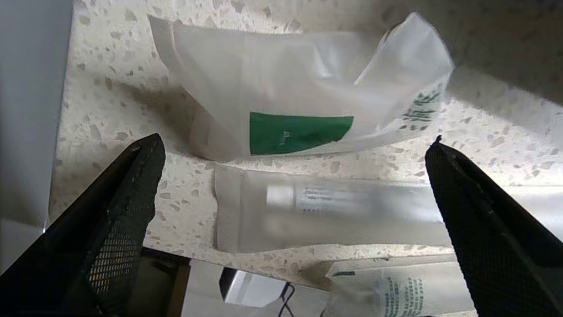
**Question:** Can you see whether the long slim wrapped stick at column 332, row 214 or the spot at pixel column 25, row 59 is farther from the camera?
(A) the long slim wrapped stick at column 332, row 214
(B) the spot at pixel column 25, row 59
**Answer:** B

**Question:** Can you see whether the spot at pixel column 514, row 248 or the spot at pixel column 81, row 5 is farther from the camera?
(A) the spot at pixel column 81, row 5
(B) the spot at pixel column 514, row 248
**Answer:** A

**Question:** Can you see whether the spot at pixel column 494, row 273 or the spot at pixel column 346, row 242 is farther from the camera?
(A) the spot at pixel column 346, row 242
(B) the spot at pixel column 494, row 273
**Answer:** A

**Question:** What's the z-distance of the spot at pixel column 382, row 260 from the camera?
(A) 299mm
(B) 546mm
(C) 164mm
**Answer:** C

**Question:** In this photo, does the spot at pixel column 160, row 240 lie less than 300mm from the point the shot was taken from?
(A) No
(B) Yes
**Answer:** B

